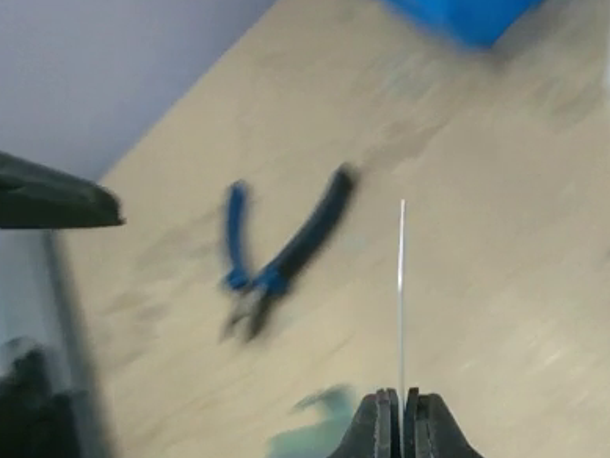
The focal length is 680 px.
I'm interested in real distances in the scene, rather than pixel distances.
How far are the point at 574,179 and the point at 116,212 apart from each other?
0.28 m

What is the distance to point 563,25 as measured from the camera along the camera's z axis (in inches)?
18.05

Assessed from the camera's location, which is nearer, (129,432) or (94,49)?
(129,432)

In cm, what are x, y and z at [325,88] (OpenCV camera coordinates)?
(2.0, -12.2, 60.2)

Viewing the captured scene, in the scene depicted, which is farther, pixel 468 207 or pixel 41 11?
pixel 41 11

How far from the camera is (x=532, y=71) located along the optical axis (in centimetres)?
45.9

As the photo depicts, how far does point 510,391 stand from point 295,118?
0.33 meters

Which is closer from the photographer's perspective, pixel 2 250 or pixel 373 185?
pixel 373 185

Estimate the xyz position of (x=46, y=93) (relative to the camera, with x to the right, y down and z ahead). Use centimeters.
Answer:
(-25.2, -13.4, 72.9)

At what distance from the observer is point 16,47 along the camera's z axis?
0.70 m

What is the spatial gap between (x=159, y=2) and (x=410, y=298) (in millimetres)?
438

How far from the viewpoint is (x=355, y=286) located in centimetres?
47.5

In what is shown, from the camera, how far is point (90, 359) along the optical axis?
2.112ft

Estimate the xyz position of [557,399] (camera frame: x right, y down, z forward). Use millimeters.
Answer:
(134, 90, 343)

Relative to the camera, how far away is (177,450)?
1.691 ft

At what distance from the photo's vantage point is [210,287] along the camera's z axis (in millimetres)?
578

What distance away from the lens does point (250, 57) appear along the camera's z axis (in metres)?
0.71

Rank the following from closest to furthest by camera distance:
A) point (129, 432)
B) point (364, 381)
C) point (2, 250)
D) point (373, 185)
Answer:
point (364, 381)
point (373, 185)
point (129, 432)
point (2, 250)

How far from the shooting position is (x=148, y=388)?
57.2 centimetres

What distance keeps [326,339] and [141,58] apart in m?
0.41

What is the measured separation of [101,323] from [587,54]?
480 mm

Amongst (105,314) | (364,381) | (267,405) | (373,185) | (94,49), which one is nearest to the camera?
(364,381)

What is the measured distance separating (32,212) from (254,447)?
0.29m
